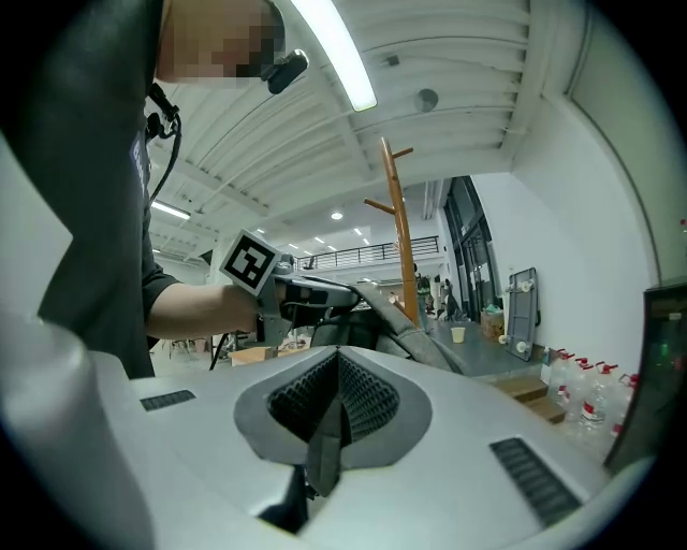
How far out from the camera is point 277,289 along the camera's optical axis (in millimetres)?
200

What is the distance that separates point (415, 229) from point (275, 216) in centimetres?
535.4

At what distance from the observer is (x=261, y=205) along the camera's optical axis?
2.55 meters

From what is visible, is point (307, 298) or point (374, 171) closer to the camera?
point (307, 298)

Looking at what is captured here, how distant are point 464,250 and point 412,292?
17.705 ft

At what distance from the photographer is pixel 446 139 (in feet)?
4.58

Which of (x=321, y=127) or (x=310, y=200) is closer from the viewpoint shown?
(x=321, y=127)

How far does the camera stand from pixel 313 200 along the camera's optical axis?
2.27 metres

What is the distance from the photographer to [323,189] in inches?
87.41

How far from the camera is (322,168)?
1.94m

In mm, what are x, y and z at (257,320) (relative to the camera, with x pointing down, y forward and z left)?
(68, 207, 122)

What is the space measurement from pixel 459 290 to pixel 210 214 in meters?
7.26

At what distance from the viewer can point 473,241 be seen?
3.70 m

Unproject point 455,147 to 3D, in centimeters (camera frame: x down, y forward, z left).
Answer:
(-155.7, 148.7, -138.8)

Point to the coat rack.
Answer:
(400, 242)

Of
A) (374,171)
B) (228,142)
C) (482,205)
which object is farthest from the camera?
(482,205)

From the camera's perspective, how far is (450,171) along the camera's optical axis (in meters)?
1.63

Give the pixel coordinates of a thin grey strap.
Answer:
[322, 446]

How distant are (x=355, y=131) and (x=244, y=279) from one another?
1.98 meters
